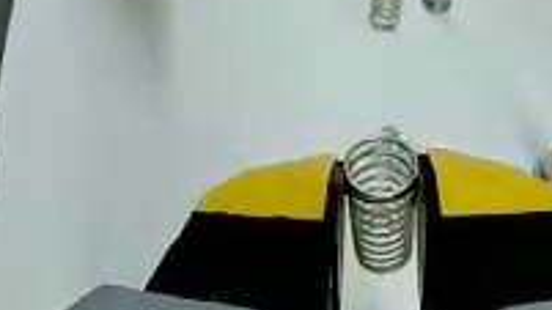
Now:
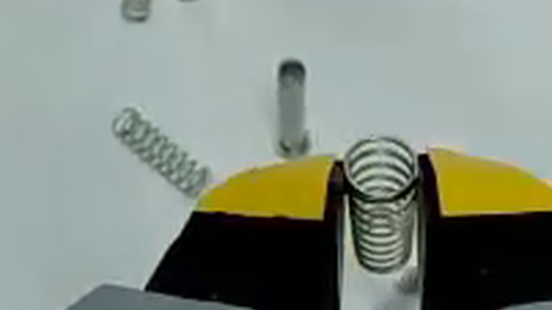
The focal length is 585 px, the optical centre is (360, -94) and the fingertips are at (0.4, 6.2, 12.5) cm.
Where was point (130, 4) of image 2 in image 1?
[378, 11]
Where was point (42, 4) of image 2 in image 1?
[274, 2]
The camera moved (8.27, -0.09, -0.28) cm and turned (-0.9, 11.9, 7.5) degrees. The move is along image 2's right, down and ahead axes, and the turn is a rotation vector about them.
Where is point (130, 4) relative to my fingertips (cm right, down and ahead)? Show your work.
Match in image 1: (378, 11)
Lens distortion: too large to triangulate
Depth ≈ 31.0 cm
Right of the camera ≈ -13.0 cm
Down from the camera ≈ 5.6 cm
From the fingertips = (right, down, depth) - fingertips = (-13.0, 5.6, 31.0) - (0.4, 6.2, 12.5) = (-13.4, -0.6, 18.5) cm
Between the fingers? no
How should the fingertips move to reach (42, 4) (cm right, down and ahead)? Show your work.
Match in image 1: (274, 2)
Lens distortion: too large to triangulate
Depth ≈ 30.8 cm
Right of the camera ≈ -18.9 cm
Down from the camera ≈ 5.9 cm
From the fingertips = (right, down, depth) - fingertips = (-18.9, 5.9, 30.8) - (0.4, 6.2, 12.5) = (-19.3, -0.3, 18.3) cm
Between the fingers? no
